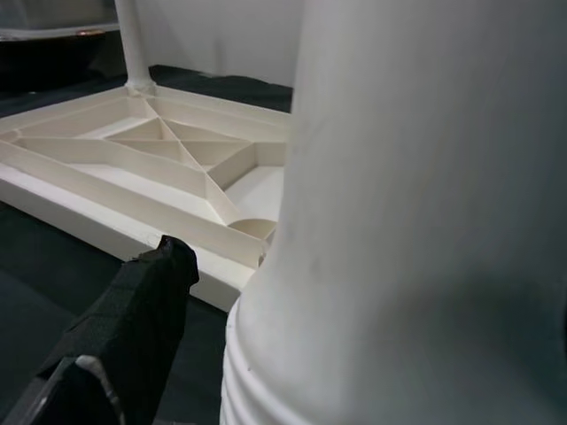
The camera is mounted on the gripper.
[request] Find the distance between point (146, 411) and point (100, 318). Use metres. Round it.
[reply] 0.02 m
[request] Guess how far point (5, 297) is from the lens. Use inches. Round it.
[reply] 11 in
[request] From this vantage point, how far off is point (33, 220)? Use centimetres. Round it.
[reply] 37 cm
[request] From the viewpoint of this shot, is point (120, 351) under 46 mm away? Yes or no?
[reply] no
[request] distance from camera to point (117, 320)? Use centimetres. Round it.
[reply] 6 cm
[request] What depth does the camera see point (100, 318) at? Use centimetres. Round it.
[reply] 6 cm
